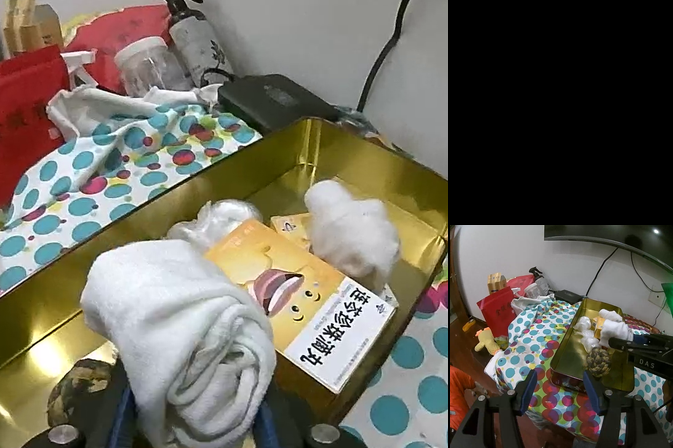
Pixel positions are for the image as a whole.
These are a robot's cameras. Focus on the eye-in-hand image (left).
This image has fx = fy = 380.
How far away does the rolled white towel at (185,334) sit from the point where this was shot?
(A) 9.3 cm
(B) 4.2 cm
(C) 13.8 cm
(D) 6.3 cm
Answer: (A) 9.3 cm
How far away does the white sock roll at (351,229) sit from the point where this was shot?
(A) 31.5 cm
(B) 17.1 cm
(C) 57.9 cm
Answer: (B) 17.1 cm
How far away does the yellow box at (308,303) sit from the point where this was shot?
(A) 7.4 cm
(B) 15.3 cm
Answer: (B) 15.3 cm
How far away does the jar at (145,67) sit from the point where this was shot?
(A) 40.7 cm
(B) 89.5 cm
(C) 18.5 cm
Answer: (A) 40.7 cm
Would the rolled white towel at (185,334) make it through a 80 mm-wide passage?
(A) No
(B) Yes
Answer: (B) Yes
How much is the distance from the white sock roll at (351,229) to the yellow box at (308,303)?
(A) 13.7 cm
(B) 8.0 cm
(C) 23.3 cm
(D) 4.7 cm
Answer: (D) 4.7 cm
